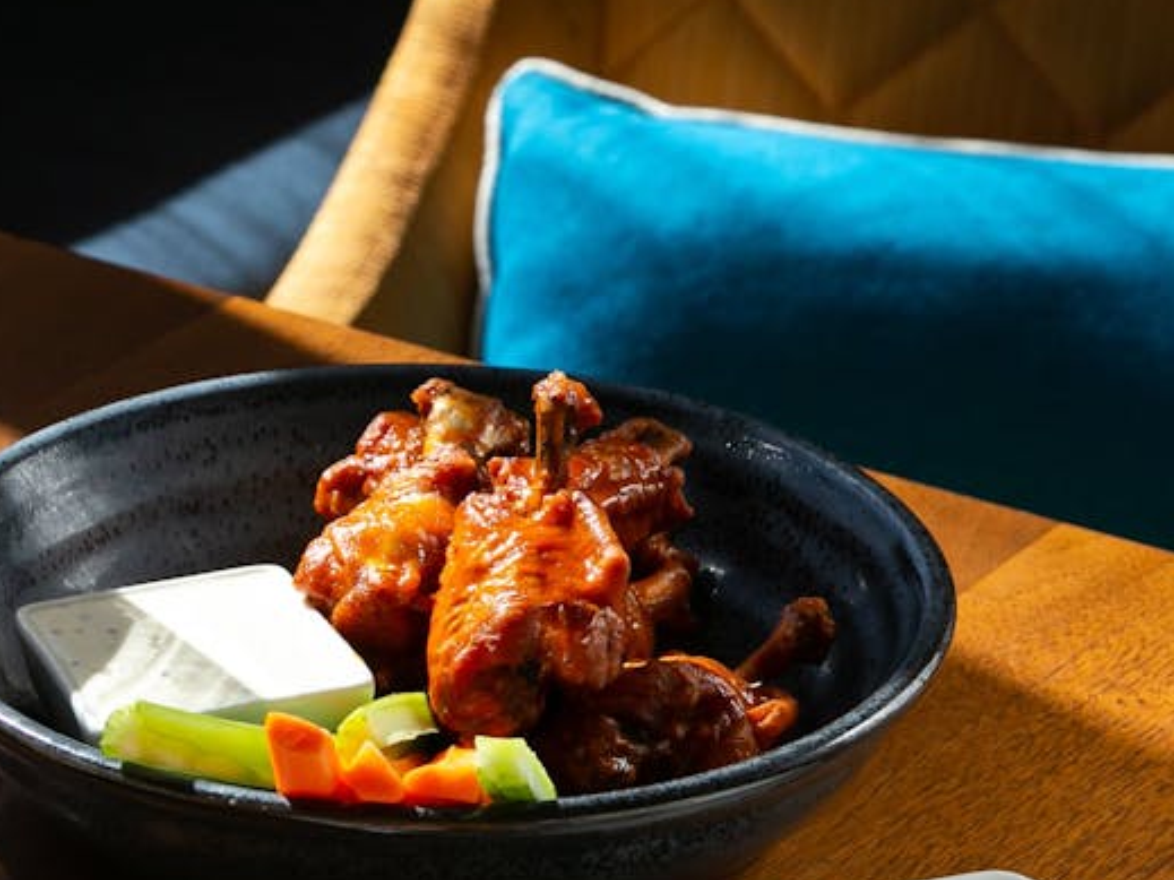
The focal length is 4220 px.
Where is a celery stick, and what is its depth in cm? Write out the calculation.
Pixel: (188, 745)
Endpoints: (107, 725), (274, 765)
Size in the image = sqrt((274 - 107)**2 + (765 - 725)**2) = 172 px
Actual size ~ 3.7 cm
Distance = focal length * actual size / size in the image = 4220 * 3.7 / 172 = 90.8 cm
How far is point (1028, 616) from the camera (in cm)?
107.8
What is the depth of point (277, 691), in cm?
94.3
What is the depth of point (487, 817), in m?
0.861
